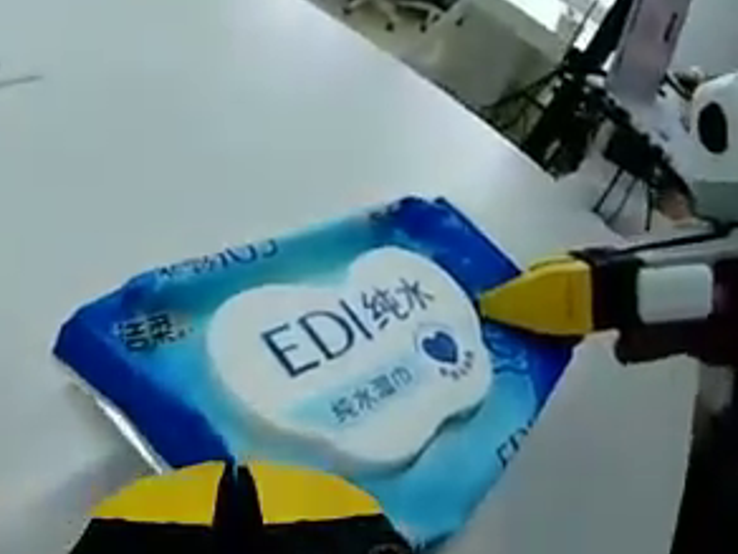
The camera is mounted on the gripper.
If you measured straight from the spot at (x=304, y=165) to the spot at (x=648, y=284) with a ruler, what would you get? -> around 271 mm
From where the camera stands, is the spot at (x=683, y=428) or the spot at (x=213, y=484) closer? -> the spot at (x=213, y=484)
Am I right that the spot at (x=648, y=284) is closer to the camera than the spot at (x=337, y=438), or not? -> no
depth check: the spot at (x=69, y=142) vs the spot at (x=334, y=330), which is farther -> the spot at (x=69, y=142)
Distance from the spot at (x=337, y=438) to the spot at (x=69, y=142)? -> around 268 mm
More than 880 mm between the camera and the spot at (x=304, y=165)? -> no
